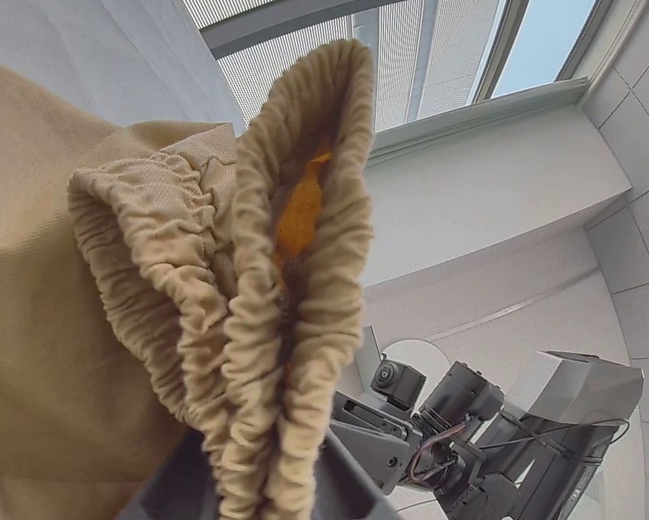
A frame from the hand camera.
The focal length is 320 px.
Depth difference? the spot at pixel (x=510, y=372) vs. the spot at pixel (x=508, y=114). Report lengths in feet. 1.5 ft
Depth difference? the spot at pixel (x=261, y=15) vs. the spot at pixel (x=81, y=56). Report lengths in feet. 2.8 ft
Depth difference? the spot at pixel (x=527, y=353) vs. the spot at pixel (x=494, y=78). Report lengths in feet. 2.1 ft
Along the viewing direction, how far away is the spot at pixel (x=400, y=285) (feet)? 7.5 ft
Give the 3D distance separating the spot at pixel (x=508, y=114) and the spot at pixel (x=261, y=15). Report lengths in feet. 6.2 ft
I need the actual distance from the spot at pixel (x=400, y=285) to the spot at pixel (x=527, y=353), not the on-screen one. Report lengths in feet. 4.5 ft
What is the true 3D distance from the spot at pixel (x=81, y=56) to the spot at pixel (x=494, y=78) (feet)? 7.9 ft
